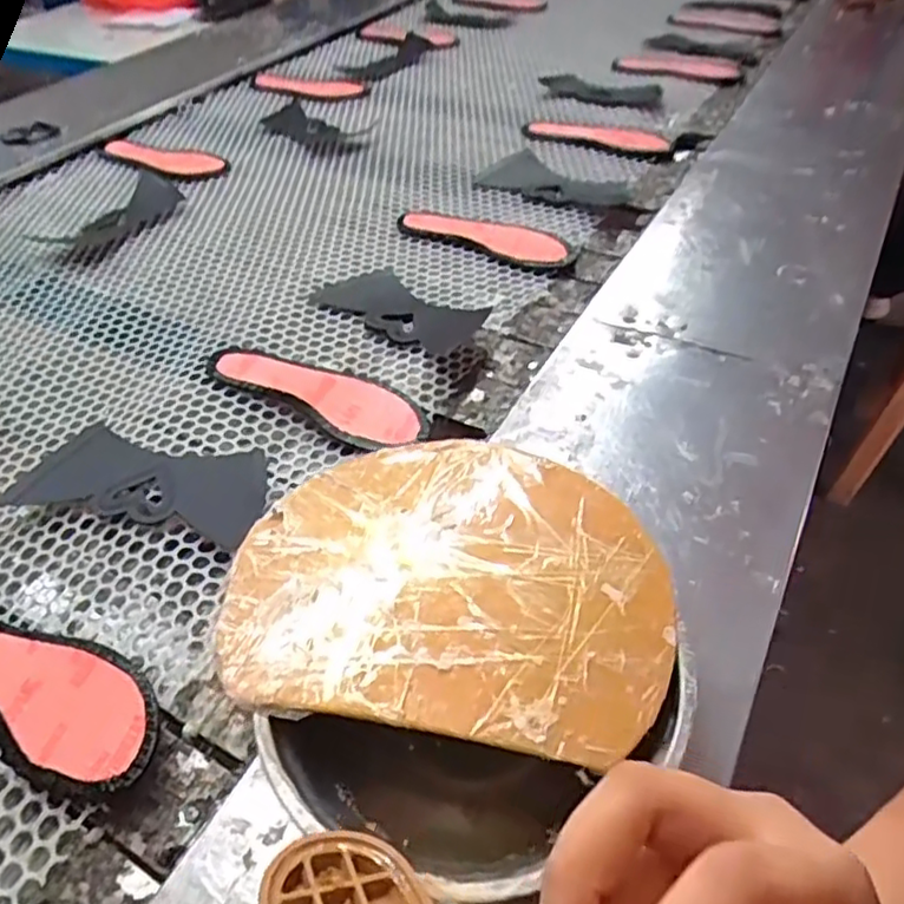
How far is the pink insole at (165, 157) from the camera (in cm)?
106.3
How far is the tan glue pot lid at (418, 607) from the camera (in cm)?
41.0
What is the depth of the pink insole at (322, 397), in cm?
65.4
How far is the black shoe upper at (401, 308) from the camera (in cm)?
76.4
